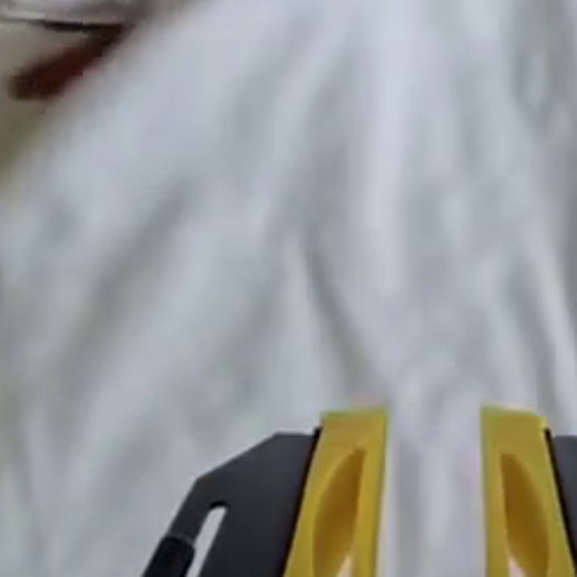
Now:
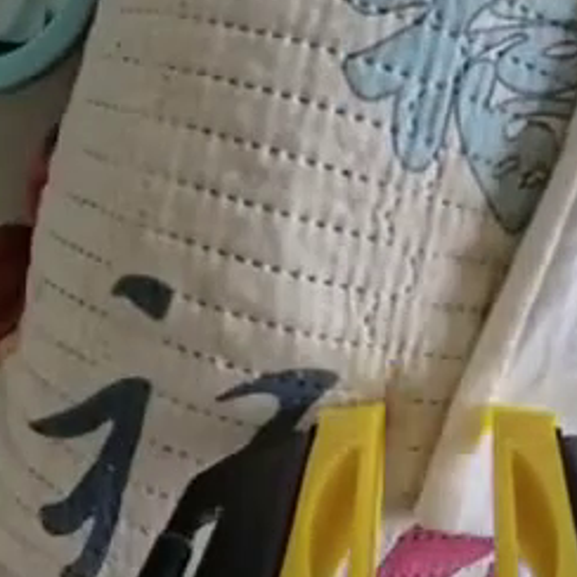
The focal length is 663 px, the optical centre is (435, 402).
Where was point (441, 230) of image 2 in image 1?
out of view
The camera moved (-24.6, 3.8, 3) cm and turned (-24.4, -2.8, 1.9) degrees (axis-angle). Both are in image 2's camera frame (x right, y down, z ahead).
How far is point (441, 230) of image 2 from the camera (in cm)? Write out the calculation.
In image 1: out of view, so can't triangulate
Estimated depth ≈ 16.8 cm
